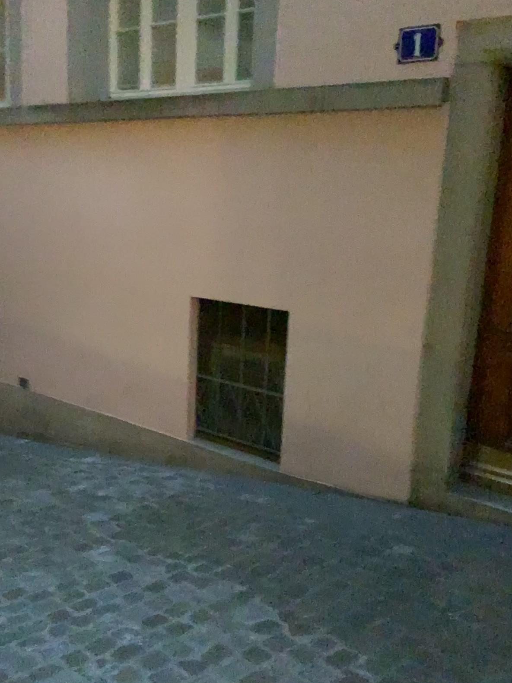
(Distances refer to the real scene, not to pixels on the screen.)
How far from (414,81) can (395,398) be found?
1540 millimetres

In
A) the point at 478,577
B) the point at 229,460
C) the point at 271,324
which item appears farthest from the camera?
the point at 229,460

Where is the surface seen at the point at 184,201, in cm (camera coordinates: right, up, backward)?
(-44, 86, -422)

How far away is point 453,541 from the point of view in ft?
10.1

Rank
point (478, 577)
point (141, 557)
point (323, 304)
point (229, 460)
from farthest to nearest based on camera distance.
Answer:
point (229, 460), point (323, 304), point (141, 557), point (478, 577)

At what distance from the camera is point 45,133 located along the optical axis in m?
4.93

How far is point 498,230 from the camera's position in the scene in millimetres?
3350

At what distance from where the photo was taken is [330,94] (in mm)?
3516

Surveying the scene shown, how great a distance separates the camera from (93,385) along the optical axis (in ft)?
16.2

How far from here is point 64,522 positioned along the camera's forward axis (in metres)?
3.56

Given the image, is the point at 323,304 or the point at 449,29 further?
the point at 323,304

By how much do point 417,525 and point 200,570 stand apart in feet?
3.48

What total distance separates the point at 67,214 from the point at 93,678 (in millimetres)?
3426

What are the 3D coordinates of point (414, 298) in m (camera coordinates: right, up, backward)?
(0.78, 0.21, -3.42)

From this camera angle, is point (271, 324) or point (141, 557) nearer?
point (141, 557)

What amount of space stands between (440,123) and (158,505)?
2423mm

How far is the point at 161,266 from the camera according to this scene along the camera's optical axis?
4388mm

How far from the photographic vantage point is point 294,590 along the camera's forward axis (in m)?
2.72

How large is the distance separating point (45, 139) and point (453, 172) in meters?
3.06

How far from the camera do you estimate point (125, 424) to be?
4.77 m

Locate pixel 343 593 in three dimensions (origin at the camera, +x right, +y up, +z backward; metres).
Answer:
(0.34, -0.98, -2.68)

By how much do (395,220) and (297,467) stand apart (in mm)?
1481

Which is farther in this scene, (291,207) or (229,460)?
(229,460)
